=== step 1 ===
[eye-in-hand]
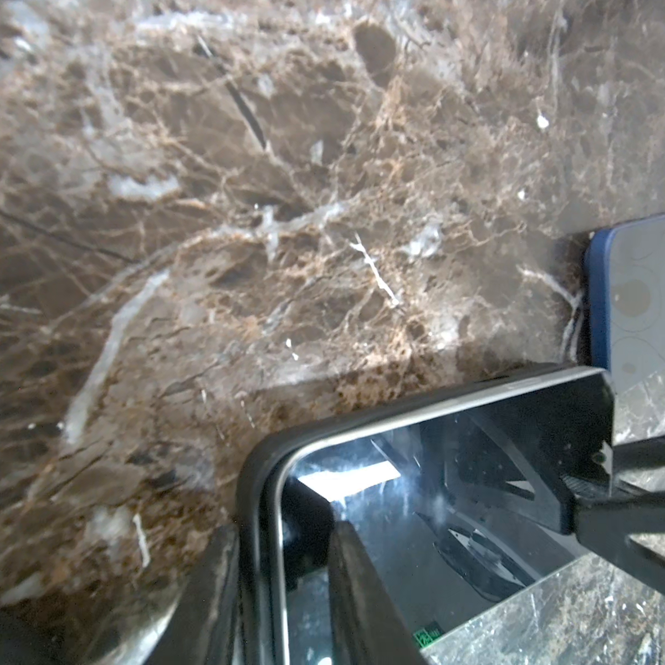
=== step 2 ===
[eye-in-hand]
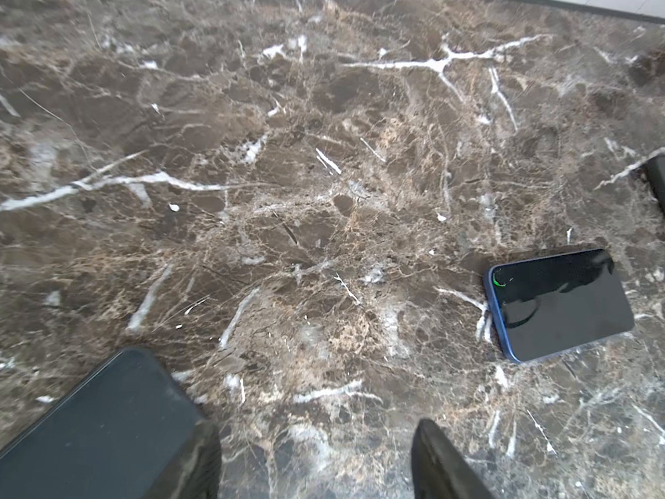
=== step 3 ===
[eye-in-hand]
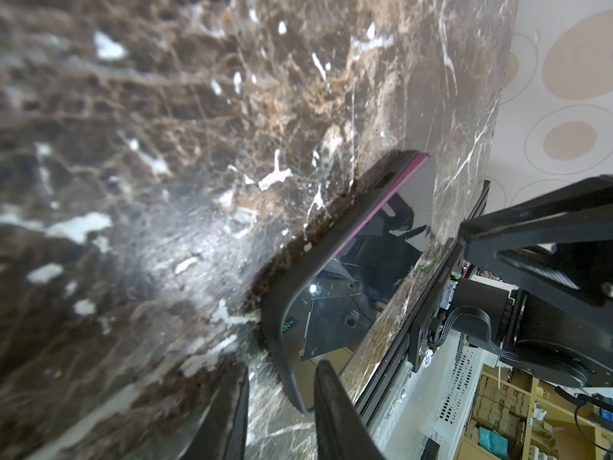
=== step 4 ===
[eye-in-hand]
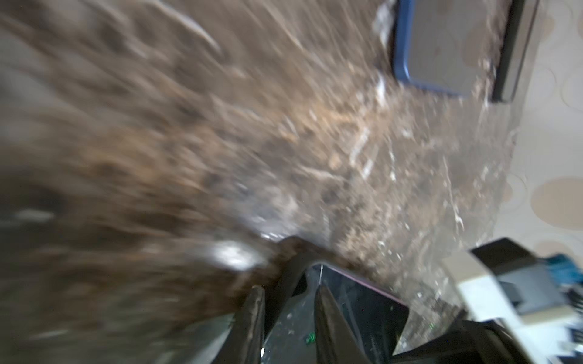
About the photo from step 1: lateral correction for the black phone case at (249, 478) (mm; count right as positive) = -7
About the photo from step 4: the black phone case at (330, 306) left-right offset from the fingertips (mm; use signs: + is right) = +17
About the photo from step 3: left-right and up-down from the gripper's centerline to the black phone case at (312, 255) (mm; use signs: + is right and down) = +15, -33
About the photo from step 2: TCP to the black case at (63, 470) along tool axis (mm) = 51
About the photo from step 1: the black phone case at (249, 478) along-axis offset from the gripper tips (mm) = 7
